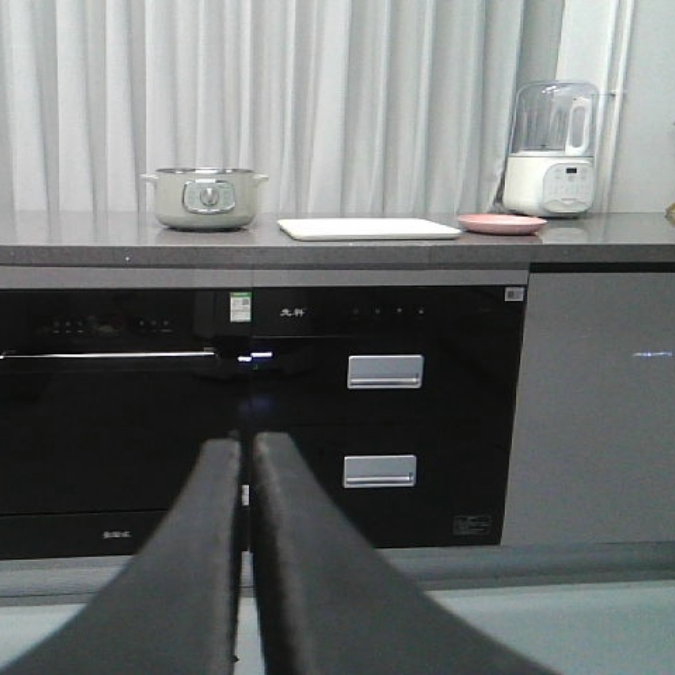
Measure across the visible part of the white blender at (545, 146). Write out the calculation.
True span ≈ 23.1 cm
Edges: (509, 140), (595, 155)
Apparent span = √((595 - 509)² + (155 - 140)²) = 87 px
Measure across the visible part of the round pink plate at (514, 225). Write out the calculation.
True span ≈ 18.1 cm
Edges: (460, 225), (544, 225)
Apparent span = 544 - 460 = 84 px
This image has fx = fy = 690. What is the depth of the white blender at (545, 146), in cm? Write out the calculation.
Distance from the camera = focal length · true span / apparent span = 690 · 23.1 / 87 = 183.2 cm
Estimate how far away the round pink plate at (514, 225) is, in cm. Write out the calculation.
Distance from the camera = focal length · true span / apparent span = 690 · 18.1 / 84 = 148.7 cm
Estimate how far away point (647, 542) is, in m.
1.640
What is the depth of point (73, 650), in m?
0.062
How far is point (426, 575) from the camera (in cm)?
162.8
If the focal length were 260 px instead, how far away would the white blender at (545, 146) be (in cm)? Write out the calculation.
Distance from the camera = focal length · true span / apparent span = 260 · 23.1 / 87 = 69.0 cm
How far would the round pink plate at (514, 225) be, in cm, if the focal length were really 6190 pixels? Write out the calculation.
Distance from the camera = focal length · true span / apparent span = 6190 · 18.1 / 84 = 1333.8 cm
